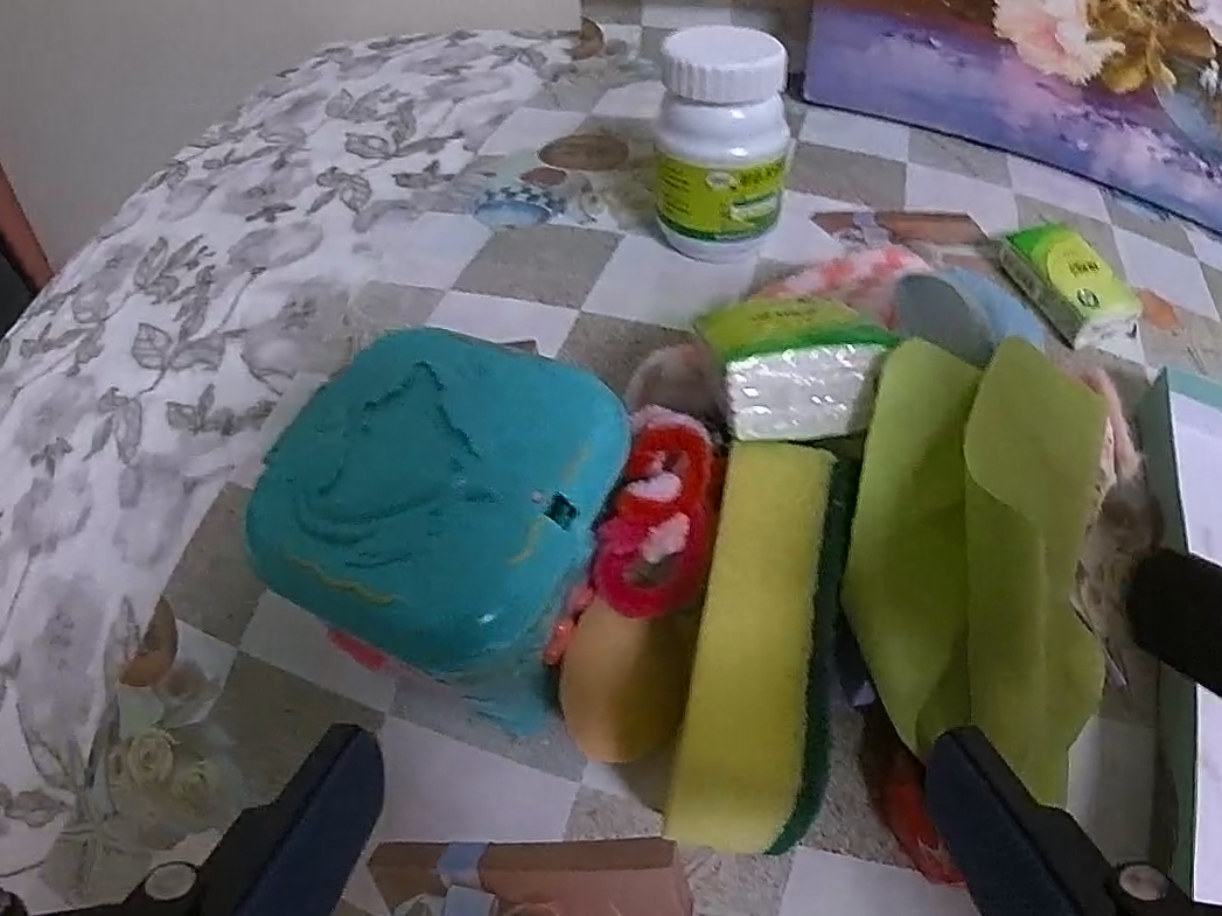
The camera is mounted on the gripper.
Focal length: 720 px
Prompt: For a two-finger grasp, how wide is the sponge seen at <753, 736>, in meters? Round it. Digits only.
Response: 0.03

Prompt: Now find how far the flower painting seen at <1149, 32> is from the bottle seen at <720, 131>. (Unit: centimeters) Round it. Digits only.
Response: 32

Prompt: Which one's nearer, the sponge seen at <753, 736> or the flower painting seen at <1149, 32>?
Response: sponge

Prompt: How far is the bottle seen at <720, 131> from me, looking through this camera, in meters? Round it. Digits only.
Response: 0.25

